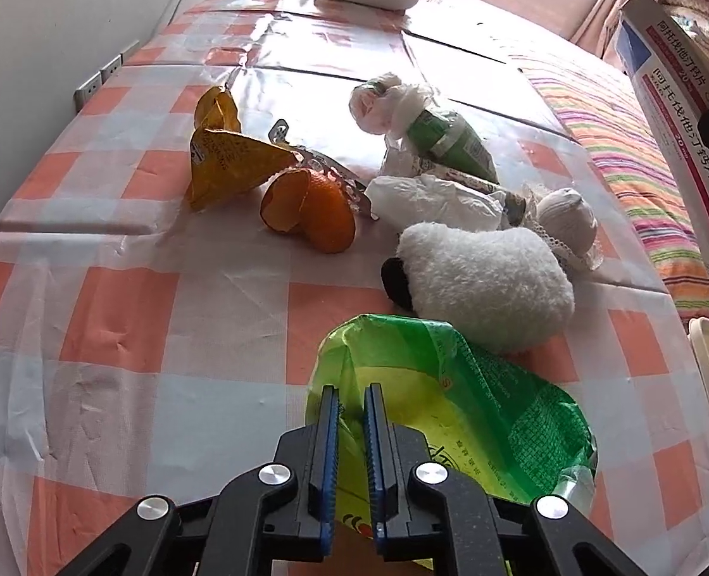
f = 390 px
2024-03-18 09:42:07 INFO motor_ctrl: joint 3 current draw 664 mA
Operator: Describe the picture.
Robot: A black two-fingered gripper reaches toward an open green wrapper on a checked tablecloth, with a fluffy white toy, orange peel and other crumpled packaging behind it.
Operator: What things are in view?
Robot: Green and yellow wrappers, a fluffy white toy, orange peel, crumpled white plastic, a box and a gripper
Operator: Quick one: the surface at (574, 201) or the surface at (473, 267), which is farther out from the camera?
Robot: Farther: the surface at (574, 201)
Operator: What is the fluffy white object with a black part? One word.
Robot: Toy
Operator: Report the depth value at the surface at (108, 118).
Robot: 25.7 centimeters, roughly.
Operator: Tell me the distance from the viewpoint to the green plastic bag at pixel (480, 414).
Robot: Maybe 13.6 centimeters.
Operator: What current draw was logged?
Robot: The logged current draw was 664 mA.
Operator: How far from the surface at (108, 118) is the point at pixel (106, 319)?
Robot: 20.5 centimeters
